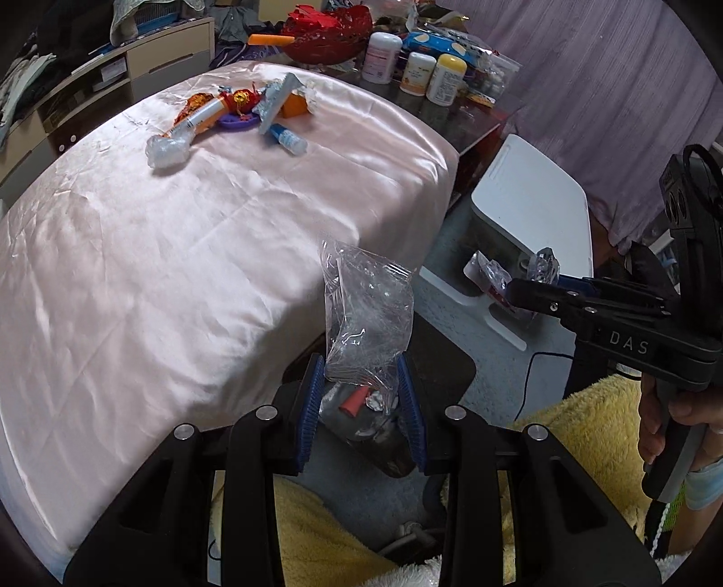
> Give the 3D distance separating the spot at pixel (159, 295) and the spot at pixel (136, 253). Report lengths in mm.
54
> Find the real distance, not the image one, between the spot at pixel (132, 324) and the spot at pixel (335, 264). Report lengths in mm.
154
> how far is it the spot at pixel (204, 225) to the spot at pixel (276, 235)
Report lengths in mm.
64
